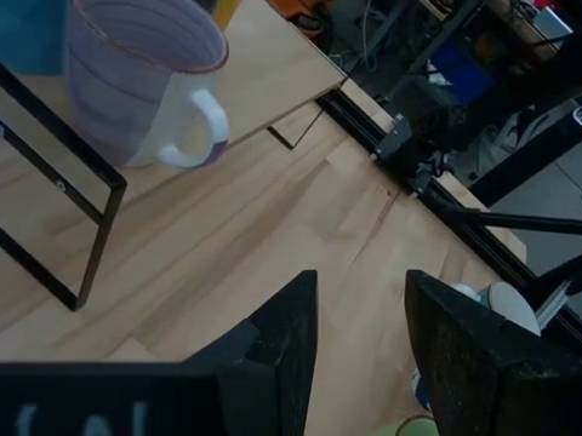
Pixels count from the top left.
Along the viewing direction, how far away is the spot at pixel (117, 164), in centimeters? Roughly 27.8 centimeters.
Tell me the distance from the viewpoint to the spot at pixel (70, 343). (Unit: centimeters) Roughly 34.3 centimeters.
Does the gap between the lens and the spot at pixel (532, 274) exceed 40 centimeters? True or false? True.
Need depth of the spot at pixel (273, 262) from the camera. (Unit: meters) Roughly 0.494 meters.
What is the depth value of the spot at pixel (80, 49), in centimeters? Roughly 21.4 centimeters.
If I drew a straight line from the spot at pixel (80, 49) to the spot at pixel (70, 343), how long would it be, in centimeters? Roughly 24.3 centimeters.
